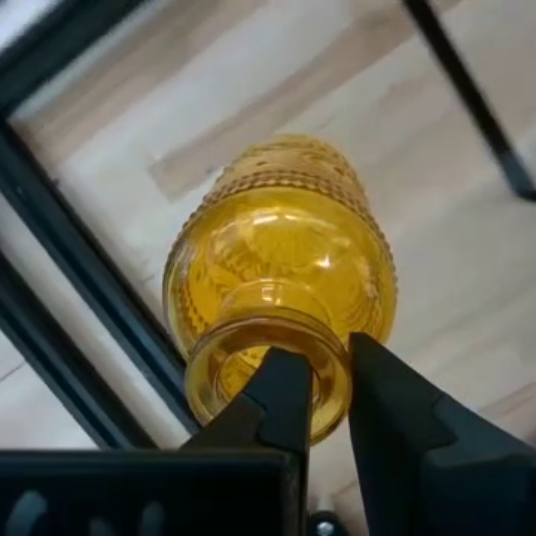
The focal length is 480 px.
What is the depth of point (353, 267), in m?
0.119
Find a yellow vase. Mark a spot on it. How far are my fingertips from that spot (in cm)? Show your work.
Where the fingertips would meet: pixel (333, 356), depth ≈ 11.0 cm
Yellow vase: pixel (280, 270), depth ≈ 11.6 cm
Forward = object depth - fingertip depth = 11.6 - 11.0 = 0.6 cm
Right of the fingertips ≈ -1.2 cm
Down from the fingertips ≈ -1.9 cm
Straight-line distance = sqrt(forward^2 + right^2 + down^2) = sqrt(0.6^2 + (-1.2)^2 + (-1.9)^2) = 2.3 cm
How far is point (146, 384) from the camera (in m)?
0.304
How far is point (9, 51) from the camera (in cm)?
25.5
